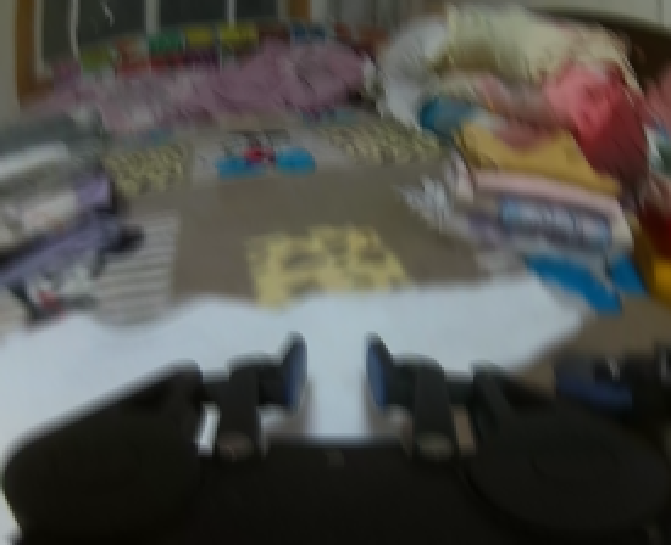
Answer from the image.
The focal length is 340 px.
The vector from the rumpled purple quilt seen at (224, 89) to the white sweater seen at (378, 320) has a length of 1.252 m.
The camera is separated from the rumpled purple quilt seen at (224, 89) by 1.136 m.
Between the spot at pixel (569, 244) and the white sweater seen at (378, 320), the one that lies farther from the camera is the spot at pixel (569, 244).
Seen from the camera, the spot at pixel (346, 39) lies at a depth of 1.390 m.
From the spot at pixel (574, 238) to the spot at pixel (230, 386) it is 0.349 m.
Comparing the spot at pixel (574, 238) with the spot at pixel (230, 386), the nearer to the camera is the spot at pixel (230, 386).
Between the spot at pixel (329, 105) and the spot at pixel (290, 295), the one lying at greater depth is the spot at pixel (329, 105).
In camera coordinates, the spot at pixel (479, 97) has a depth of 0.660 m.
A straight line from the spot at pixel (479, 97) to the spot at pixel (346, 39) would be 1.077 m long.
